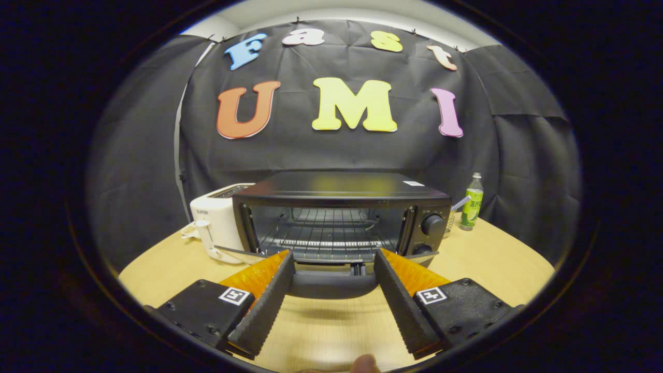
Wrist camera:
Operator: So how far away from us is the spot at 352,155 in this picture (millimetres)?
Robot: 629 mm.
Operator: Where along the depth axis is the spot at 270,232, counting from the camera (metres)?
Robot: 0.325 m.
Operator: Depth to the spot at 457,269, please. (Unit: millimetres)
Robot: 248 mm.
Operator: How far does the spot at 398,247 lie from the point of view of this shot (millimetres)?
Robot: 245 mm.
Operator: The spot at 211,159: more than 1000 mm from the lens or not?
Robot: No.
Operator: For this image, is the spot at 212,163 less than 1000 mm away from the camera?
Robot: Yes.
